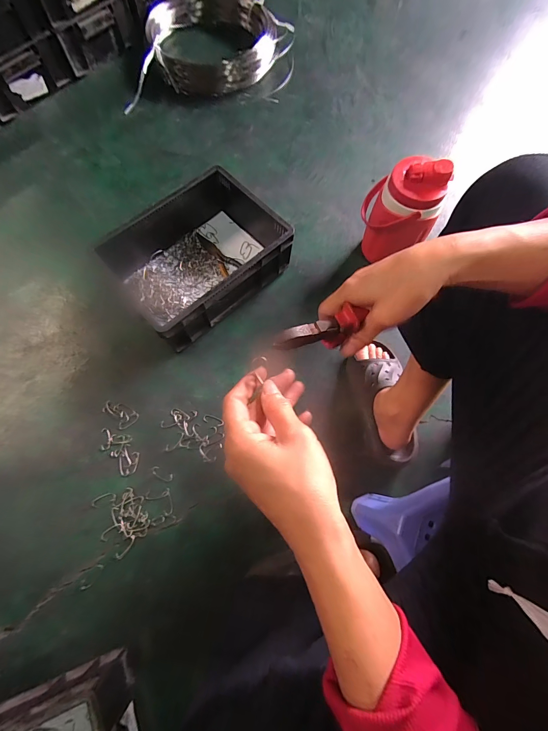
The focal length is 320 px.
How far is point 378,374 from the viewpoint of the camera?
59.3cm

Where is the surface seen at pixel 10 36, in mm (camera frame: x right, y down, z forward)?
(-638, -796, 785)

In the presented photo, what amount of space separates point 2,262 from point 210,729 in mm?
928

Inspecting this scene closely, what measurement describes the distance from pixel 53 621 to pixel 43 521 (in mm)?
153

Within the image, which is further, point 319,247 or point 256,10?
point 256,10

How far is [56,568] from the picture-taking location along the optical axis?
541 millimetres

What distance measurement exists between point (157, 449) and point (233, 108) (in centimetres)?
94.3

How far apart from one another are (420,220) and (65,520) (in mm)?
833

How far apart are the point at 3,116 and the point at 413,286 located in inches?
47.17

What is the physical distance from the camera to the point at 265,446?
0.211 m

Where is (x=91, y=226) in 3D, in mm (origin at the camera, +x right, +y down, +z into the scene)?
(-438, -334, 780)

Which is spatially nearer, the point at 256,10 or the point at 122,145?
the point at 122,145

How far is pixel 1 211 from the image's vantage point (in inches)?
31.37

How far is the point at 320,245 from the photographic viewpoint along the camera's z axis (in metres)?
0.771

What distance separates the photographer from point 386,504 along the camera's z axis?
1.664 ft

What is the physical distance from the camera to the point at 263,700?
0.773 ft

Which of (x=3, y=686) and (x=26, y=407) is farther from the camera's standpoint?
(x=26, y=407)

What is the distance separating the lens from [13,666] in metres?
0.494

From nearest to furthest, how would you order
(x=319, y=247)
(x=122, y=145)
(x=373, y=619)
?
(x=373, y=619)
(x=319, y=247)
(x=122, y=145)

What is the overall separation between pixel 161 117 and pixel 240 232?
0.455 m

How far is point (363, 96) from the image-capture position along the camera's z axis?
0.915m

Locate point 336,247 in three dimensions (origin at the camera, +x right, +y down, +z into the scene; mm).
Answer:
(150, -280, 773)

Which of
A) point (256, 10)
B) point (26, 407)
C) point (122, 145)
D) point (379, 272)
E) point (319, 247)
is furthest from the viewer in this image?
point (256, 10)
